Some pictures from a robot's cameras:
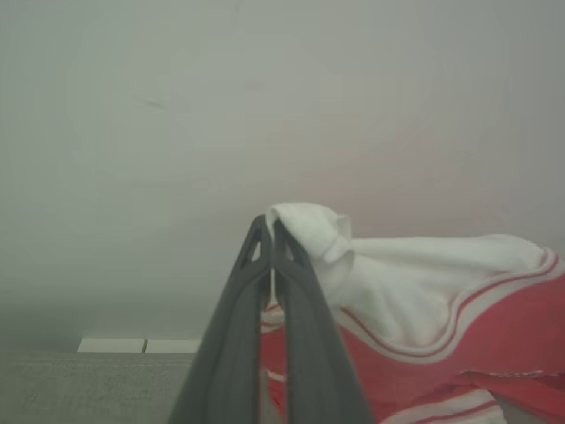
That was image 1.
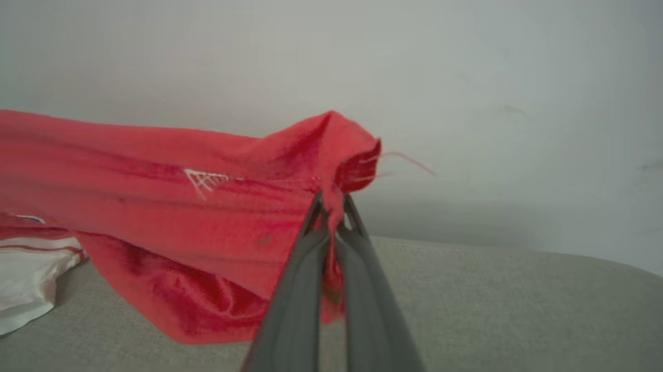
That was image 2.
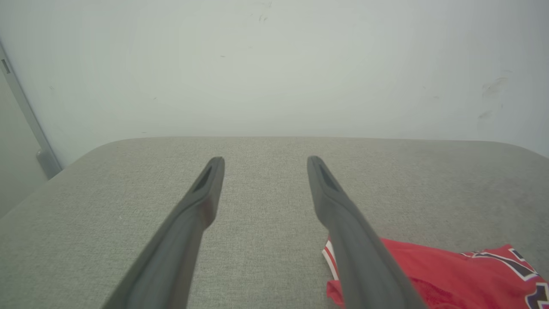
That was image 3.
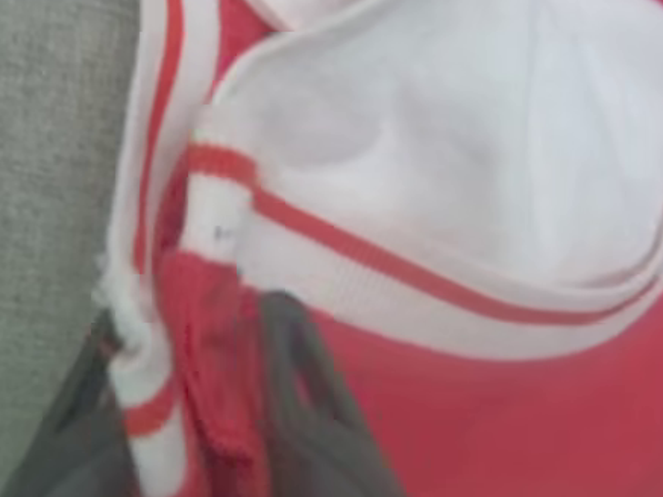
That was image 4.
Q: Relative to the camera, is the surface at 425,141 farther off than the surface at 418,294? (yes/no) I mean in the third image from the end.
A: yes
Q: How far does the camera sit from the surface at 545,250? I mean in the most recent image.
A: 13.7 cm
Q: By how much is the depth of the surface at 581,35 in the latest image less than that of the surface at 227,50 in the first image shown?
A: 6.3 cm
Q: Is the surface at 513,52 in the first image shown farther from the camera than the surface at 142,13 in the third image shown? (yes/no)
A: no
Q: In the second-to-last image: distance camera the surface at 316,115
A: 65.0 cm
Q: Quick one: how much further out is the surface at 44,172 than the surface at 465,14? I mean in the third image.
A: 16.2 cm
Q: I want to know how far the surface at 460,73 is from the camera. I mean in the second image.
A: 22.4 cm
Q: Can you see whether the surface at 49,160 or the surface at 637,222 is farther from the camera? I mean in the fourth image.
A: the surface at 637,222
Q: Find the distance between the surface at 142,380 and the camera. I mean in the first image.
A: 20.9 cm
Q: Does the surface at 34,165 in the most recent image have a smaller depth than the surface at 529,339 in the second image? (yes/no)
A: yes
